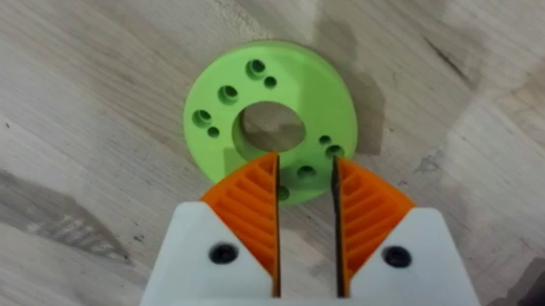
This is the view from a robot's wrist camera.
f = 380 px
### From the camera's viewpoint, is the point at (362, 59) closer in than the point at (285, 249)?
Yes

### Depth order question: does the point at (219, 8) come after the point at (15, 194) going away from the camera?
No

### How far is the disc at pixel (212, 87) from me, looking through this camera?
~19.1 centimetres

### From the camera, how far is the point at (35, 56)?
~21.3 centimetres

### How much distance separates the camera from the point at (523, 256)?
~22.7 centimetres

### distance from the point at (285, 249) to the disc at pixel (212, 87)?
~11.8 centimetres

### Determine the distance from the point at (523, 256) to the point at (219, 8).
~22.9 centimetres

